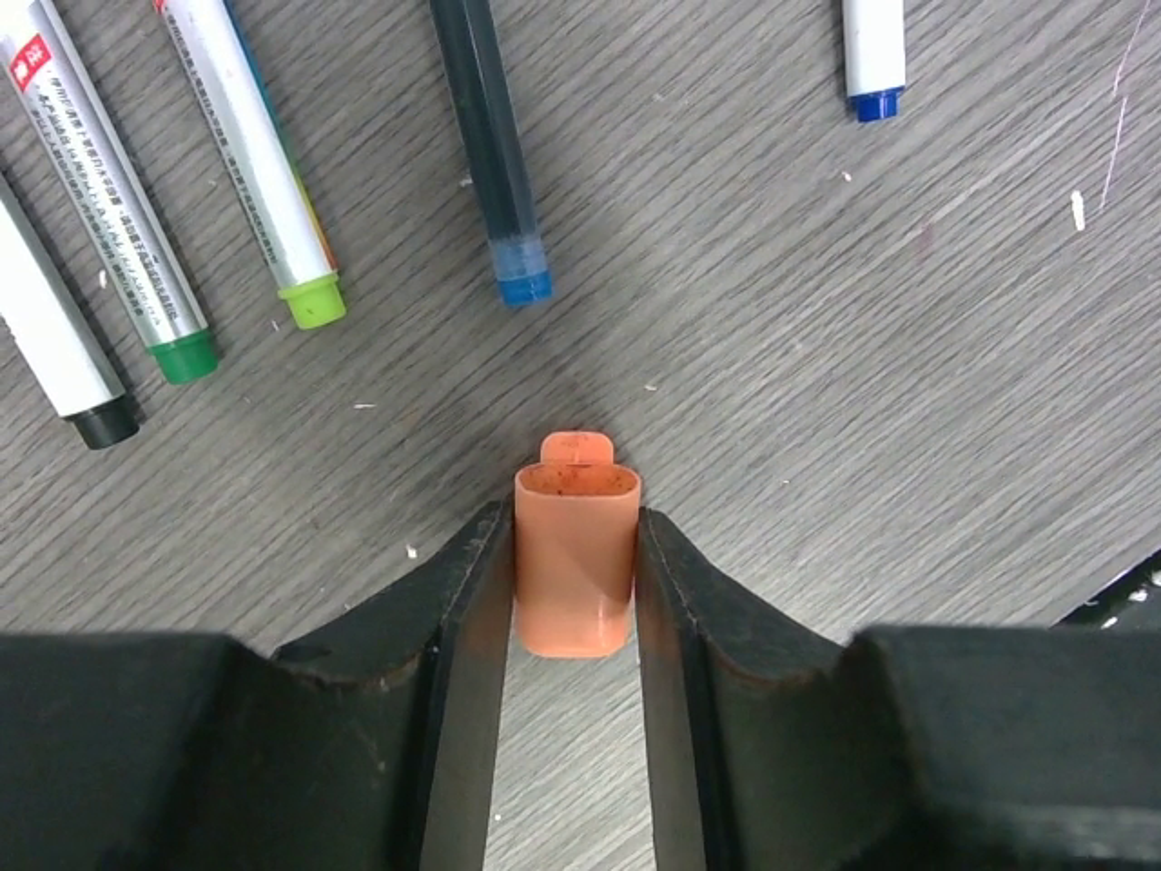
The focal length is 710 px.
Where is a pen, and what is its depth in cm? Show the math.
Location: (42, 62)
Endpoints: (72, 202), (134, 172)
Size in pixels = sqrt((134 - 72)^2 + (202 - 172)^2) = 69 px
Real size: about 1.1 cm
Distance from the camera = focal length * real size / size in pixels = 710 * 1.1 / 69 = 11.3 cm
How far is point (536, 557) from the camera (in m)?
0.13
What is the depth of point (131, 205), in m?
0.11
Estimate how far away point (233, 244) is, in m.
0.13
